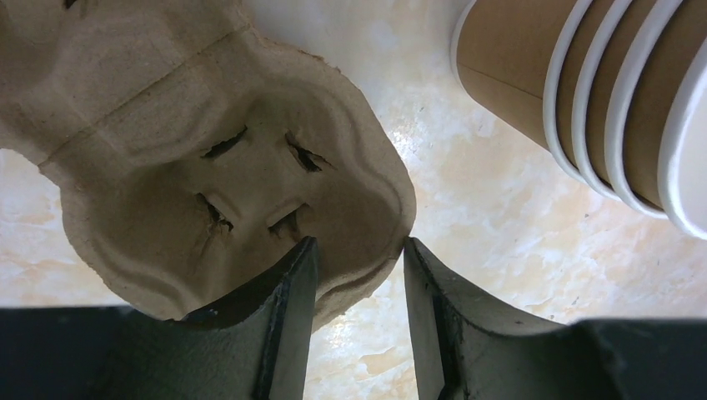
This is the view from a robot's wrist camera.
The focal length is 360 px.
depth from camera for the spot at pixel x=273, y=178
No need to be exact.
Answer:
Somewhere near 16 cm.
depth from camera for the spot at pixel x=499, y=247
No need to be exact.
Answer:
Somewhere near 27 cm.
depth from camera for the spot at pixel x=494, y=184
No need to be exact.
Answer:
Somewhere near 24 cm.
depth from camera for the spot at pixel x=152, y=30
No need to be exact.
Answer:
Somewhere near 9 cm.
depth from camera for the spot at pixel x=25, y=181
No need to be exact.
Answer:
Somewhere near 17 cm.
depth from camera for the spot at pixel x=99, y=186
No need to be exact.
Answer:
Somewhere near 11 cm.
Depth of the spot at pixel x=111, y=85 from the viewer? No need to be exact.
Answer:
The spot at pixel x=111, y=85 sits about 9 cm away.
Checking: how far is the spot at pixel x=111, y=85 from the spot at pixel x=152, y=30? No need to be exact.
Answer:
Somewhere around 2 cm.
